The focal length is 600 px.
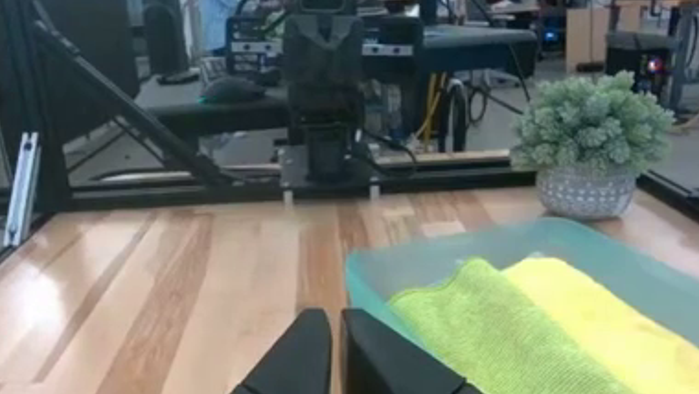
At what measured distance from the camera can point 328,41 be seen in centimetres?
55.1

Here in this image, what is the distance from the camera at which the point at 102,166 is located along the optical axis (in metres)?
0.893

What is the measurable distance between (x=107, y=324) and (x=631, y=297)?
0.397m

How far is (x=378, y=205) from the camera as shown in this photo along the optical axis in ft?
2.383

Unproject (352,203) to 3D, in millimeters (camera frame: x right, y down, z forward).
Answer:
(1, 8, 737)

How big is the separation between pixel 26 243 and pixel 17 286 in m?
0.121

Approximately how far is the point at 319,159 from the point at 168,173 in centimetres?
25.8

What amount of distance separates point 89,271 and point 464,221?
39.7 cm

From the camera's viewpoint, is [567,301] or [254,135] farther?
[254,135]

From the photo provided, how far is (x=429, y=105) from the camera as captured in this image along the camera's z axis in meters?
1.653

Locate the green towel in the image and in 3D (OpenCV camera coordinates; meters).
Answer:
[514,352], at (0.085, 0.082, 0.324)

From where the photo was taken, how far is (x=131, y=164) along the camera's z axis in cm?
90.4

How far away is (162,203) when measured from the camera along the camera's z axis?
769mm

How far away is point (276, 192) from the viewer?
76.8 cm

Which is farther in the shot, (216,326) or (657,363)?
(216,326)

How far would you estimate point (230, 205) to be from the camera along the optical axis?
0.750 m

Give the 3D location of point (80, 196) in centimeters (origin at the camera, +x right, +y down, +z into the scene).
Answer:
(-36.4, -0.2, 77.2)

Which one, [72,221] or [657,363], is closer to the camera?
[657,363]
